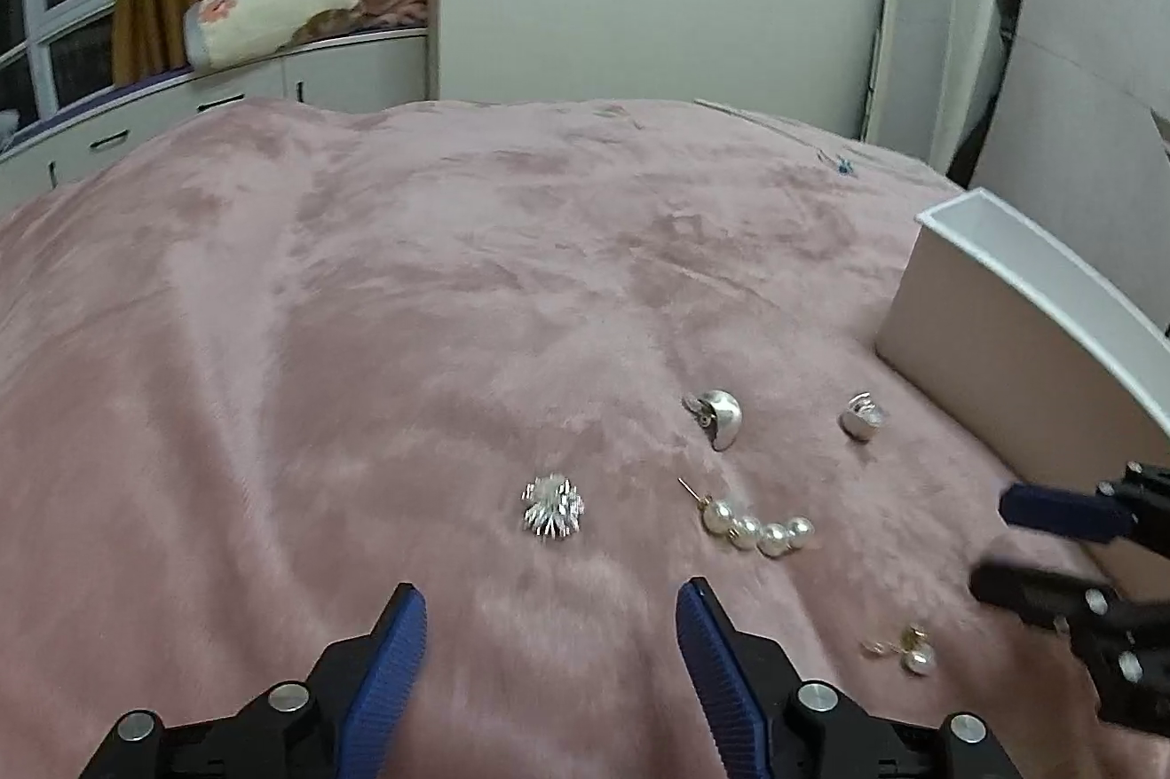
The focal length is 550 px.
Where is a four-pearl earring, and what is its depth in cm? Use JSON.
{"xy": [757, 530], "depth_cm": 17.7}
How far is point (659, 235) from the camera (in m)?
0.33
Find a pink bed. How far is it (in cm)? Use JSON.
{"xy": [273, 377], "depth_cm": 19.9}
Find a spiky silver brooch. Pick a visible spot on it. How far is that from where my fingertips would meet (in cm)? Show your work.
Where the fingertips would meet: pixel (543, 597), depth ≈ 13.1 cm
Spiky silver brooch: pixel (553, 507), depth ≈ 16.7 cm
Forward = object depth − fingertip depth = 16.7 − 13.1 = 3.6 cm
Right of the fingertips ≈ 0.3 cm
Down from the fingertips ≈ -1.9 cm
Straight-line distance = √(forward² + right² + down²) = √(3.6² + 0.3² + (-1.9)²) = 4.1 cm
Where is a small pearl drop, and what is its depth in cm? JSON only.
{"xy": [908, 648], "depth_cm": 15.6}
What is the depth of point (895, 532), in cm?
19.0
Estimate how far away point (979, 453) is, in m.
0.23
